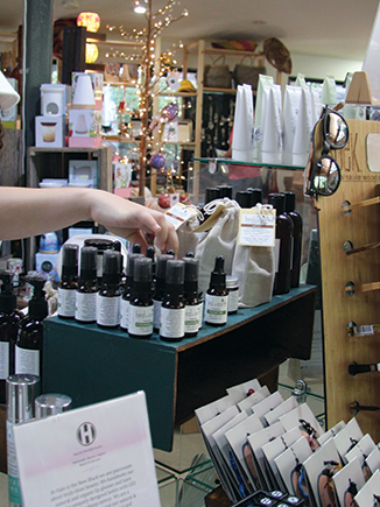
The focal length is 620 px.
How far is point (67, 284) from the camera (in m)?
1.271
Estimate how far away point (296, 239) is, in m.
1.686
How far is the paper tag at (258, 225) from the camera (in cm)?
146.1
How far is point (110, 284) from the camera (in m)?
1.224
